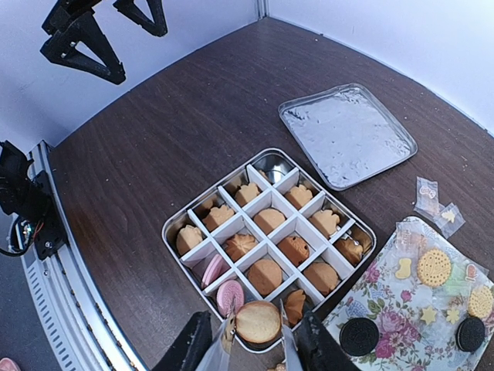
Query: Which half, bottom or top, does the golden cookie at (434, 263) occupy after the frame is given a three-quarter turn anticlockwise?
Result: bottom
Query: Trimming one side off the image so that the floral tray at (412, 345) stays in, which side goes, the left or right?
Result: left
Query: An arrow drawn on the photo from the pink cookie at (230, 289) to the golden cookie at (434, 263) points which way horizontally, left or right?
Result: right
